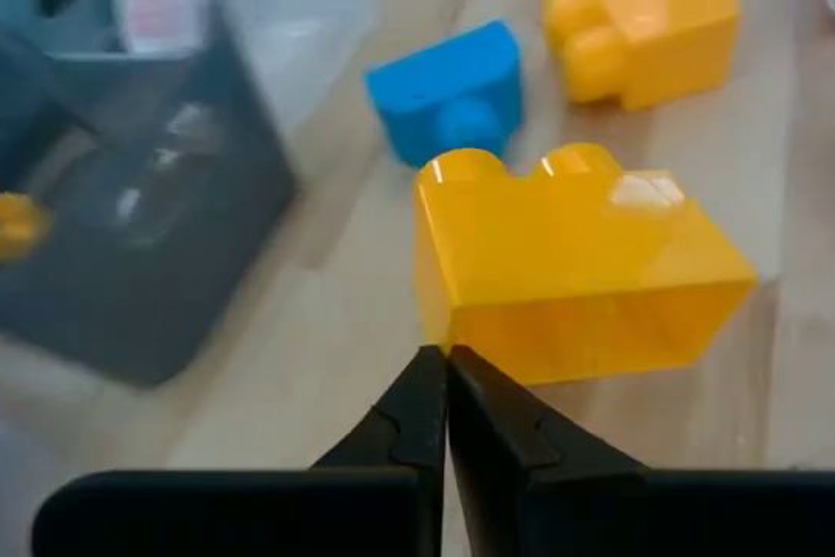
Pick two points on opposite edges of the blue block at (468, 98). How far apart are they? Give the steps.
Actual size ≈ 5.7 cm
Endpoints: (386, 131), (520, 79)
Size in the image = sqrt((520 - 386)^2 + (131 - 79)^2) = 144 px
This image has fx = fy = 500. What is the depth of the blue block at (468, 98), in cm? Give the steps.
Depth = focal length * actual size / size in the image = 500 * 5.7 / 144 = 19.8 cm
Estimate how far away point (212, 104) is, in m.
0.174
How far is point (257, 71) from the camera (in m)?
0.307
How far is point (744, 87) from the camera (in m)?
0.193
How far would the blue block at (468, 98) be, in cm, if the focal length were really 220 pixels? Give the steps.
Depth = focal length * actual size / size in the image = 220 * 5.7 / 144 = 8.7 cm
